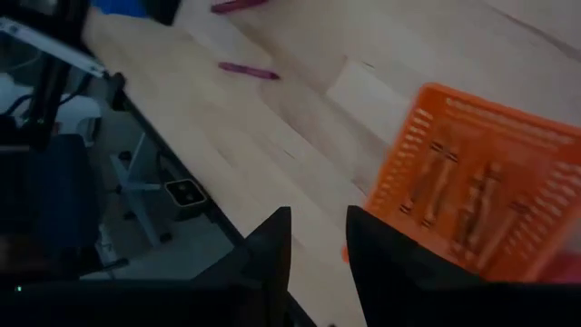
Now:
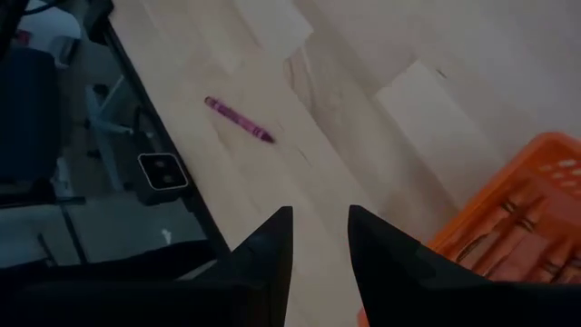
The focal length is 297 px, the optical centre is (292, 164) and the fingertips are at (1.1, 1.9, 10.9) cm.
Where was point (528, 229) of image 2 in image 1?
[454, 159]
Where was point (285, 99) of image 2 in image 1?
[264, 114]
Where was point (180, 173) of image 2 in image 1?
[198, 191]
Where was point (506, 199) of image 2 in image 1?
[432, 142]
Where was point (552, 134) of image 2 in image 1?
[428, 84]
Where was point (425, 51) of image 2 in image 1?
[353, 51]
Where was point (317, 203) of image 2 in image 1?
[307, 188]
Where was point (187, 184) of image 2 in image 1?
[205, 199]
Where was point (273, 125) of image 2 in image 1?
[260, 136]
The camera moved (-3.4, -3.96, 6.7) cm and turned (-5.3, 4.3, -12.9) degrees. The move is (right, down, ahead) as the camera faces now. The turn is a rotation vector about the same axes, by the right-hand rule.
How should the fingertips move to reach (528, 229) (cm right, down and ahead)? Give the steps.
Same point in image 1: (454, 159)
Lens distortion: small
Corrected for the turn = (454, 159) rotated by (5.3, -4.3, 12.9) degrees = (427, 165)
Parallax in x = 427 - 528 = -101 px
Pixels from centre = 427 - 292 = 135 px
Depth = (focal length * move right - pixels from centre * move ahead) / parallax = (297 * (-3.4) - 135 * 6.7) / (-101) = (-1009.8 - 904.5) / (-101) = -1914.3 / (-101) = 19.0 cm
Right of the camera ≈ 15.4 cm
Down from the camera ≈ 4.2 cm
From the fingertips = (right, down, depth) - fingertips = (15.4, 4.2, 19.0) - (1.1, 1.9, 10.9) = (14.3, 2.3, 8.1) cm
Between the fingers? no
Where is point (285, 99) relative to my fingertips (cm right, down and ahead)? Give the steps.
Same point in image 1: (264, 114)
Lens distortion: small
Corrected for the turn = (264, 114) rotated by (5.3, -4.3, 12.9) degrees = (256, 77)
Parallax in x = 256 - 285 = -29 px
Pixels from centre = 256 - 292 = -36 px
Depth = (focal length * move right - pixels from centre * move ahead) / parallax = (297 * (-3.4) - (-36) * 6.7) / (-29) = (-1009.8 - (-241.2)) / (-29) = -768.6 / (-29) = 26.5 cm
Right of the camera = (x - centre x) * depth / focal length = (285 - 292) * 26.5 / 297 = -0.6 cm
Down from the camera = (y - centre y) * depth / focal length = (99 - 164) * 26.5 / 297 = -5.8 cm
From the fingertips = (right, down, depth) - fingertips = (-0.6, -5.8, 26.5) - (1.1, 1.9, 10.9) = (-1.7, -7.7, 15.6) cm
Between the fingers? no
